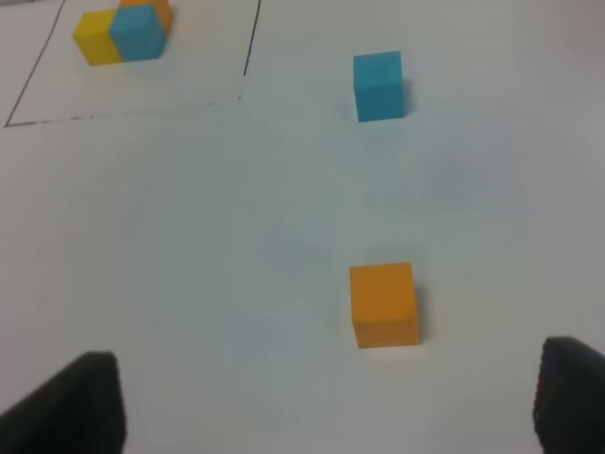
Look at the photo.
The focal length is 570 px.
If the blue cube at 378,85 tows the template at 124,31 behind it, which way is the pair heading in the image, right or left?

right

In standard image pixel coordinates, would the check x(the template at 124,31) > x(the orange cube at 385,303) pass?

no

